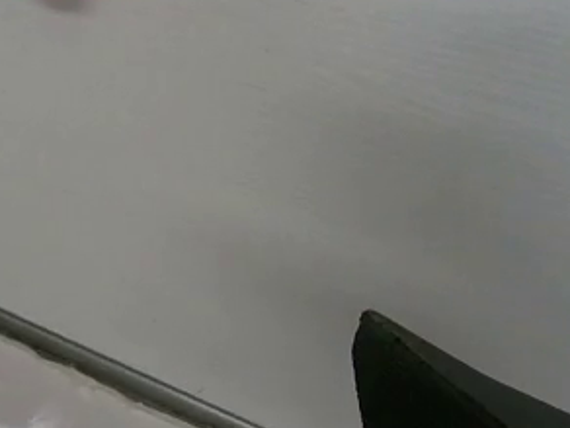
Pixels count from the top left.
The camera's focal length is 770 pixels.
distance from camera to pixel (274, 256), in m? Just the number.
0.385
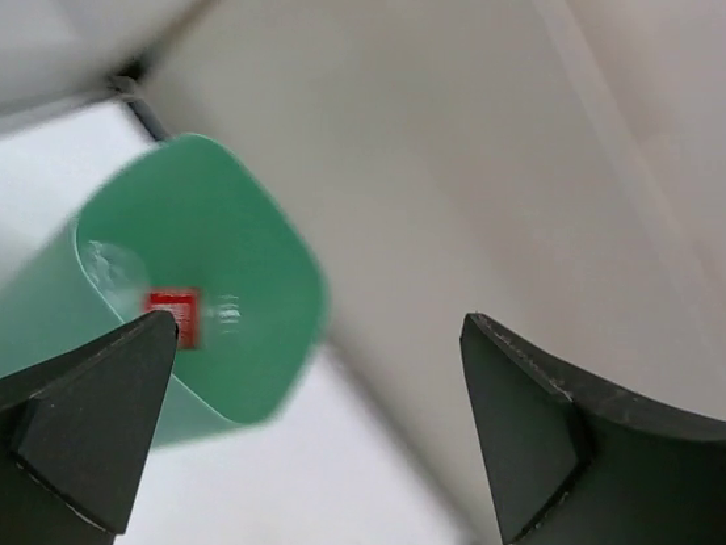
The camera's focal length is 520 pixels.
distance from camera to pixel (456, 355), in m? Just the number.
0.836
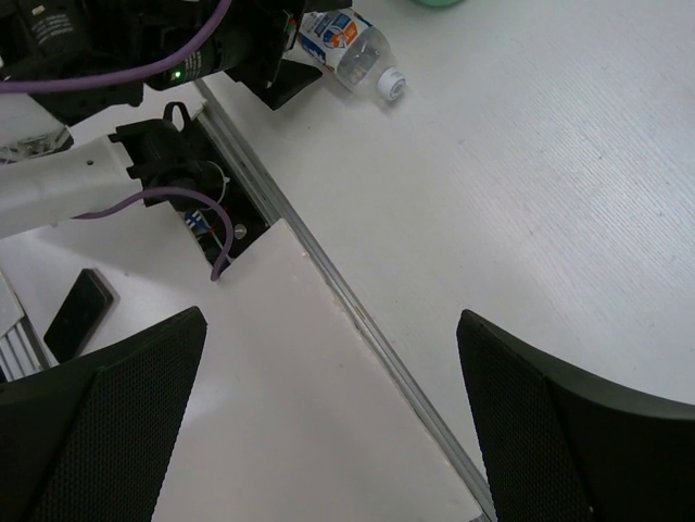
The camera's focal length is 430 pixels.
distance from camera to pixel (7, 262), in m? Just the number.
0.750
